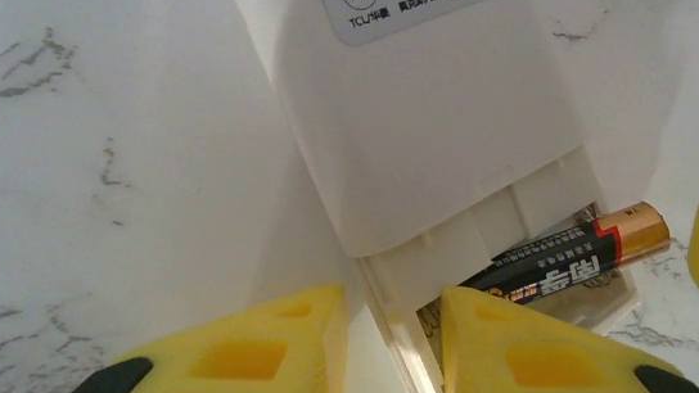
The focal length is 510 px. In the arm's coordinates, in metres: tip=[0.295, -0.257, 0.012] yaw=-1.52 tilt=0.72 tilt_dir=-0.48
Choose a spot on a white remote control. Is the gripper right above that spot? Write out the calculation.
White remote control: pixel (416, 105)
Where the gripper would land: (394, 311)
Gap right in the picture ~ -0.003 m
Gap up in the picture ~ 0.036 m
Picture right, in the arm's axes = (cos(yaw), sin(yaw)) = (cos(-1.52), sin(-1.52)) = (0.051, -0.999)
Picture up, in the arm's axes = (-sin(yaw), cos(yaw)) = (0.999, 0.051)
Move = gap right * picture right + gap up * picture up = -0.003 * (0.051, -0.999) + 0.036 * (0.999, 0.051) = (0.036, 0.005) m
New position = tip + move = (0.295, -0.257) + (0.036, 0.005) = (0.331, -0.252) m
Distance to move = sqrt(0.036**2 + 0.005**2) = 0.036 m
Lined up (within 0.02 m)? 0.036 >= 0.02, so no
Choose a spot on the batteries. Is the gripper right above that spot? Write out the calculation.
Batteries: pixel (558, 265)
Where the gripper would land: (394, 311)
Gap right in the picture ~ 0.026 m
Gap up in the picture ~ 0.010 m
Picture right, in the arm's axes = (cos(yaw), sin(yaw)) = (cos(-1.52), sin(-1.52)) = (0.051, -0.999)
Picture up, in the arm's axes = (-sin(yaw), cos(yaw)) = (0.999, 0.051)
Move = gap right * picture right + gap up * picture up = 0.026 * (0.051, -0.999) + 0.010 * (0.999, 0.051) = (0.011, -0.025) m
New position = tip + move = (0.295, -0.257) + (0.011, -0.025) = (0.306, -0.282) m
Distance to move = sqrt(0.011**2 + (-0.025)**2) = 0.027 m
Lined up (within 0.02 m)? 0.027 >= 0.02, so no
